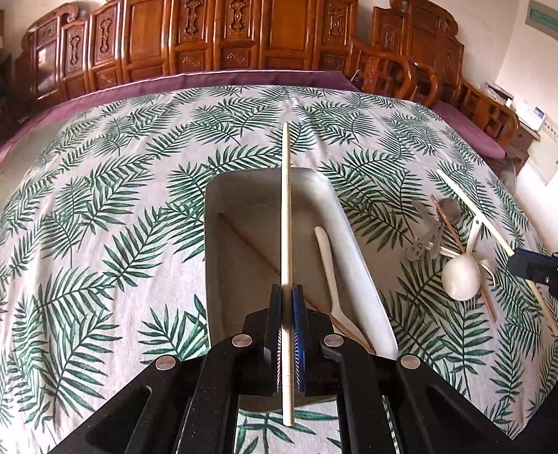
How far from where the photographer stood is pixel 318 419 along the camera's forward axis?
0.490 feet

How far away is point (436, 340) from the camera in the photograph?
0.194 m

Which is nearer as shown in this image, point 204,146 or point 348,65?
point 204,146

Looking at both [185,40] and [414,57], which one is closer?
[185,40]

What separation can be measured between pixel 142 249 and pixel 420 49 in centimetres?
161.8

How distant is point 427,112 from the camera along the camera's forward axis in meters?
0.612

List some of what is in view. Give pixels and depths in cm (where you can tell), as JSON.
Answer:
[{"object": "palm-leaf cloth", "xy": [107, 219], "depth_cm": 25.4}, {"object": "grey tray", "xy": [333, 218], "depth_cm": 23.6}, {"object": "cream utensil", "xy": [330, 263], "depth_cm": 23.2}, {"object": "brown chopstick", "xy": [448, 223], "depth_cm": 29.1}, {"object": "white spoon", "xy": [462, 277], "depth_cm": 22.0}, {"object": "pale chopstick", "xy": [286, 207]}]

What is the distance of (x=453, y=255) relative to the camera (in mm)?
252

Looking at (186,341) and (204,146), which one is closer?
(186,341)

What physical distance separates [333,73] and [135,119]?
1.003 m

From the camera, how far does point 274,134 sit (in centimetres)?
39.5

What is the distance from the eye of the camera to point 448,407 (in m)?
0.043

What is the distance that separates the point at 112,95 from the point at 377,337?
124.7 centimetres

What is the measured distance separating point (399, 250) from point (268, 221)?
155 mm

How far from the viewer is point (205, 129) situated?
393 mm

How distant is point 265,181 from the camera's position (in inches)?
10.01

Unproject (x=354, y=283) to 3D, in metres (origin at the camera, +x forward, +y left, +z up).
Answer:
(0.201, -0.065, -0.048)

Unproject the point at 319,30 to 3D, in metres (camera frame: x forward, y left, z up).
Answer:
(0.927, -0.190, 0.978)
